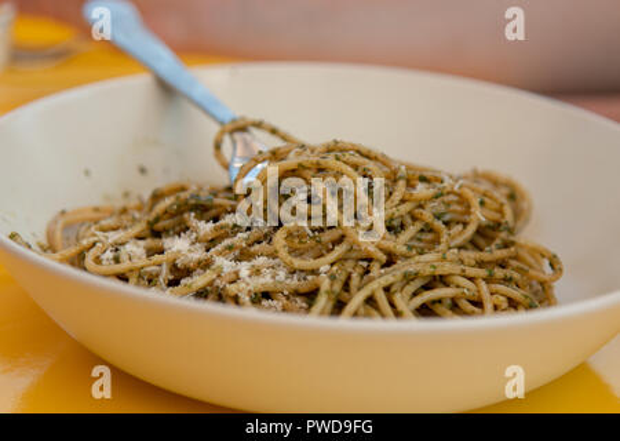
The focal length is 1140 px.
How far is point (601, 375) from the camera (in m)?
0.326
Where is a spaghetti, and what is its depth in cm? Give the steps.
Position in the image: (324, 265)
Edge pixels: (14, 236), (560, 261)
Span in the image = √((560 − 14)² + (261 − 236)²) = 547 px
Real span ≈ 17.0 cm
Distance from the camera = focal length × real span ÷ span in the image = 1140 × 17.0 ÷ 547 = 35.4 cm
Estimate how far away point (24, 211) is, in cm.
36.8
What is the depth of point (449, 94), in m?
0.452
